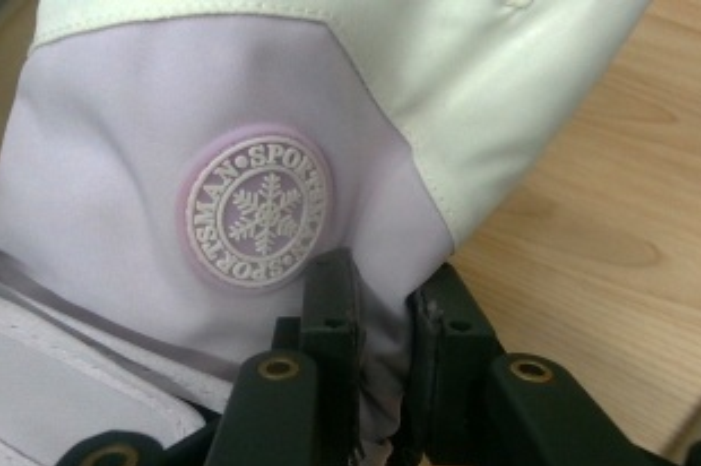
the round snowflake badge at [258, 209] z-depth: 8.5 centimetres
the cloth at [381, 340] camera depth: 9.1 centimetres
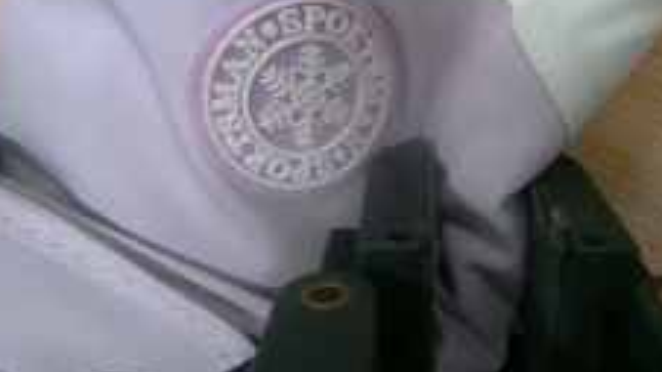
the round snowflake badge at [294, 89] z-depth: 8.6 centimetres
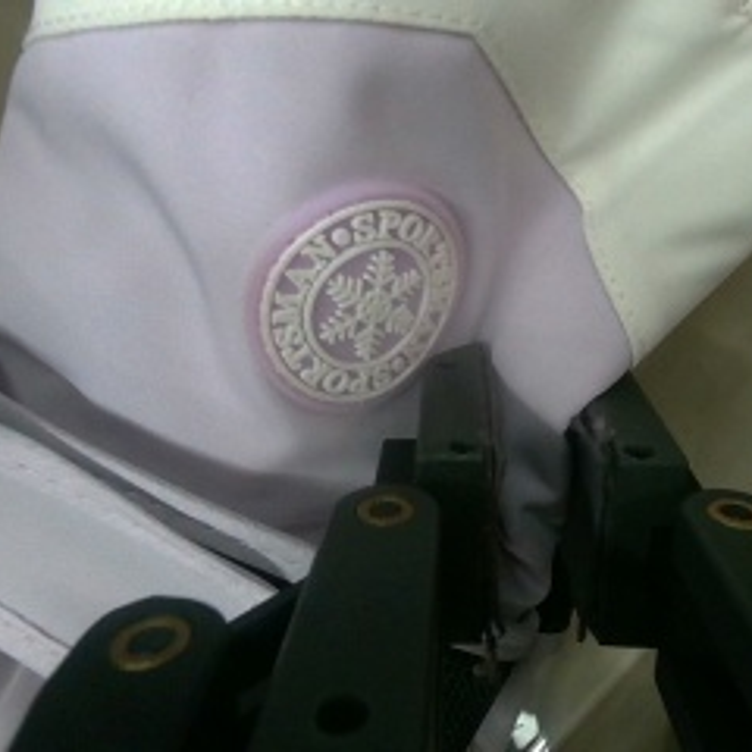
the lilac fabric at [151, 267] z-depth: 8.1 centimetres
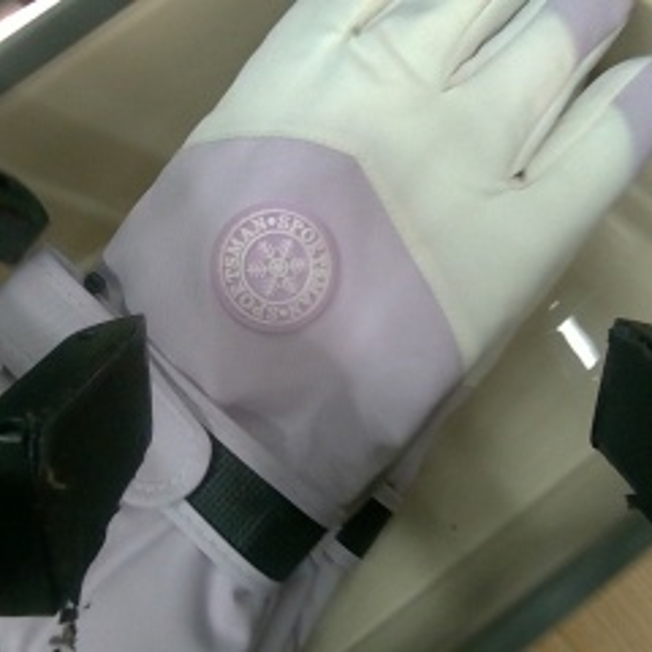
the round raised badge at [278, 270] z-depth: 13.9 centimetres
